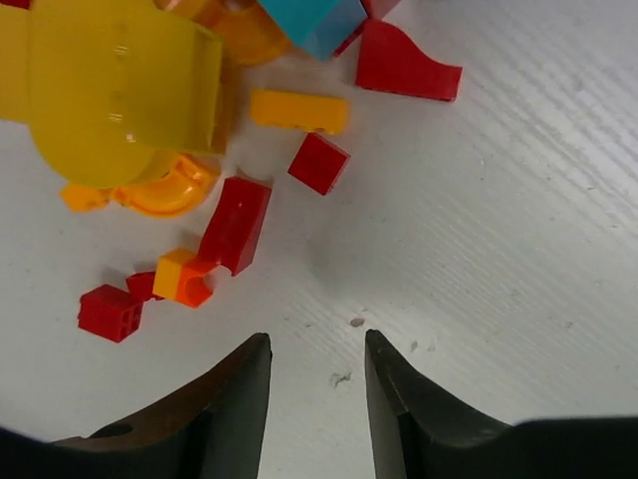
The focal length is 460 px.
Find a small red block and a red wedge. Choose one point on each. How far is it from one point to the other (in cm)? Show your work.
Small red block: at (110, 312), depth ≈ 19.0 cm
Red wedge: at (407, 70), depth ≈ 14.0 cm
Offset in the image plane ≈ 13.9 cm
Depth offset = 19.0 − 14.0 = 5.0 cm
Total distance = √(offset in the image plane² + depth offset²) = √(13.9² + 5.0²) = 14.8 cm
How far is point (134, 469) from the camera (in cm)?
4.9
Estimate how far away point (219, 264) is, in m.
0.18
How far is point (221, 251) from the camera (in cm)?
17.3
